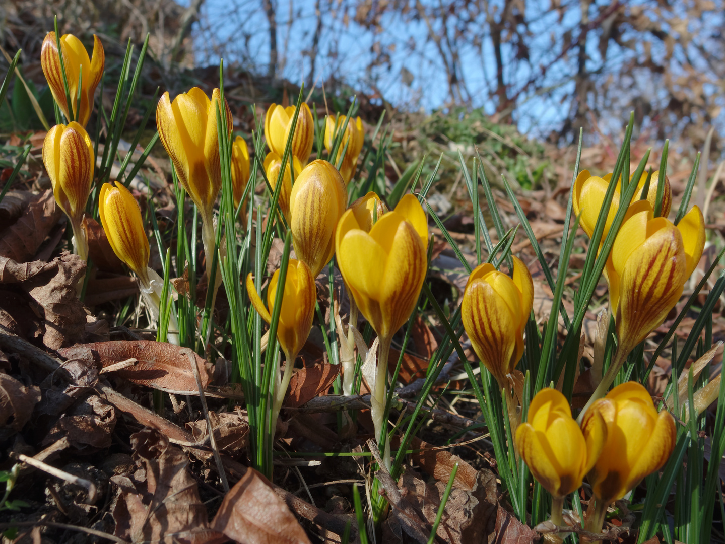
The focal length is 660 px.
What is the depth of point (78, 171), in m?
0.208
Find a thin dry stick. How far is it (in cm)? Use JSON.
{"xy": [209, 423], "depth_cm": 18.2}
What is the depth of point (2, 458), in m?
0.178
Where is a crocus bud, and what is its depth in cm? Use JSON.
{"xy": [650, 269], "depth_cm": 15.9}
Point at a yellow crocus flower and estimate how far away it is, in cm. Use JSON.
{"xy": [627, 444], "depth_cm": 14.9}
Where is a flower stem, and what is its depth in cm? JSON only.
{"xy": [381, 398], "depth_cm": 18.4}
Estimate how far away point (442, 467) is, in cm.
21.3
